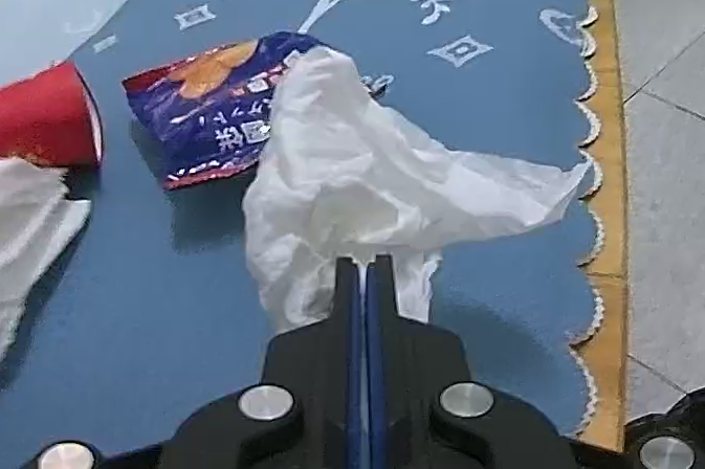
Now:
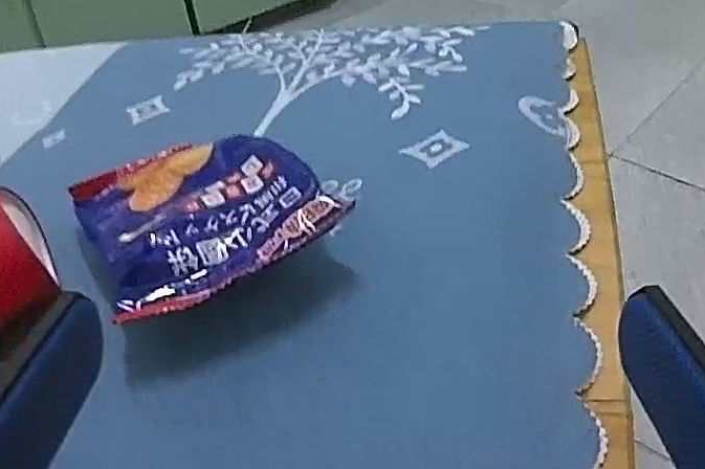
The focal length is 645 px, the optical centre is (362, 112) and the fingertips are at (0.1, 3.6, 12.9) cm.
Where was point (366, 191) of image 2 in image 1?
[396, 84]
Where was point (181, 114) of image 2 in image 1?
[226, 20]
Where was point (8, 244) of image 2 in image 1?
[71, 111]
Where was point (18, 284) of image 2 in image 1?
[76, 151]
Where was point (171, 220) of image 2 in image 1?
[219, 104]
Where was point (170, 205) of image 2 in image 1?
[218, 92]
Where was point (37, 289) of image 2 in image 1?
[91, 159]
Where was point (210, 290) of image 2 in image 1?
[251, 161]
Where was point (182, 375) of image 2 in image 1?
[221, 239]
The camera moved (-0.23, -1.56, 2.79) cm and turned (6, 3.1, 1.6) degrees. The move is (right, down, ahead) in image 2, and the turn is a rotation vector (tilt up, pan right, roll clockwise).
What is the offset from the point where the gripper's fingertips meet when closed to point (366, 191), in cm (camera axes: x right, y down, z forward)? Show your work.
Match in image 1: (396, 84)
Lens distortion: small
Corrected for the turn = (396, 84) rotated by (-6, -3.1, -1.6) degrees = (361, 151)
Shift in y = 151 - 191 = -40 px
Pixels from centre = 151 - 112 = 39 px
Depth = (focal length × move down - pixels from centre × move ahead) / shift = (645 × (-1.56) - 39 × 2.79) / (-40) = (-1006.2 - 108.81) / (-40) = -1115.01 / (-40) = 27.9 cm
Right of the camera = (x - centre x) × depth / focal length = (366 - 362) × 27.9 / 645 = 0.2 cm
Down from the camera = (y - centre y) × depth / focal length = (191 - 112) × 27.9 / 645 = 3.4 cm
Offset = (right, down, depth) - fingertips = (0.2, 3.4, 27.9) - (0.1, 3.6, 12.9) = (0.1, -0.2, 15.0) cm
Between the fingers? no
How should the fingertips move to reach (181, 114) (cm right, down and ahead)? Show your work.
Match in image 1: (226, 20)
Lens distortion: too large to triangulate
Estimated depth ≈ 37.4 cm
Right of the camera ≈ -10.8 cm
Down from the camera ≈ 0.1 cm
Offset = (right, down, depth) - fingertips = (-10.8, 0.1, 37.4) - (0.1, 3.6, 12.9) = (-10.9, -3.5, 24.5) cm
Between the fingers? no
